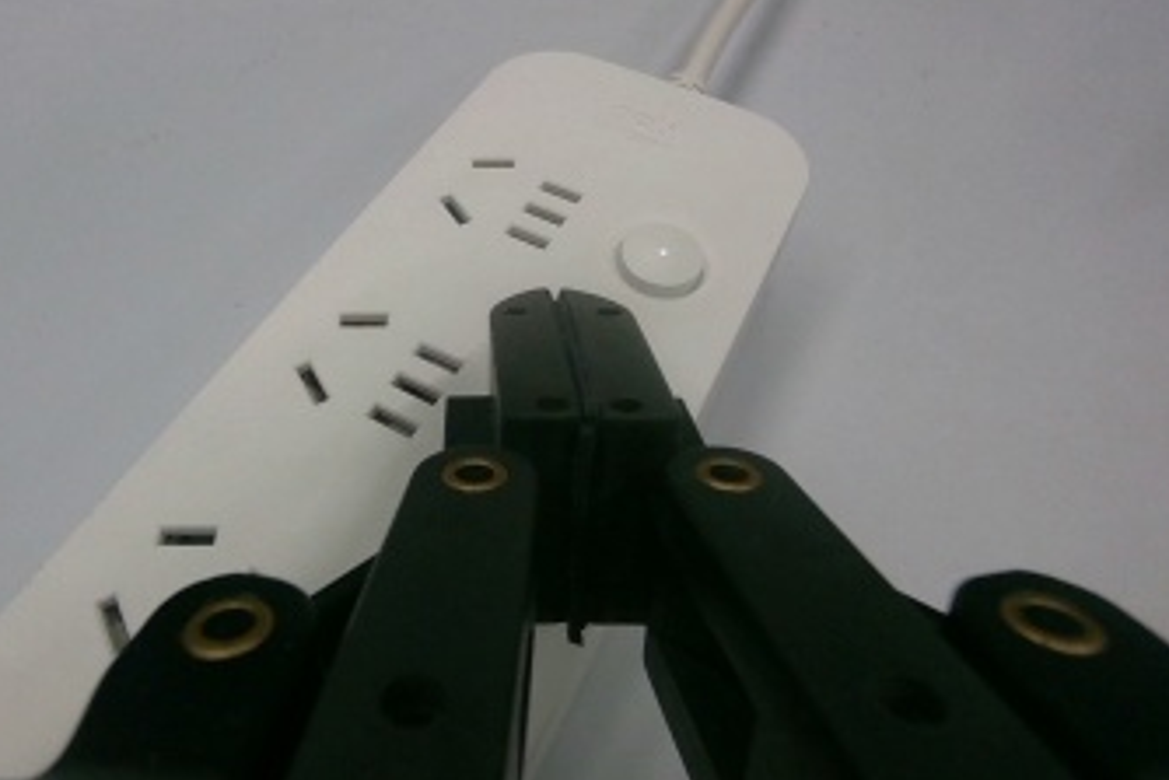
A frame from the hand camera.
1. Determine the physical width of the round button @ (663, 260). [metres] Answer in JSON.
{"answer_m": 0.015}
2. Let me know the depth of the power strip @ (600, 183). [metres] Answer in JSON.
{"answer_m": 0.141}
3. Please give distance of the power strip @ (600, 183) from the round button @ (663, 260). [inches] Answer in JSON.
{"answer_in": 0.9}
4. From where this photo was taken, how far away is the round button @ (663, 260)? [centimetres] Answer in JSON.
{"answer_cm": 12.8}
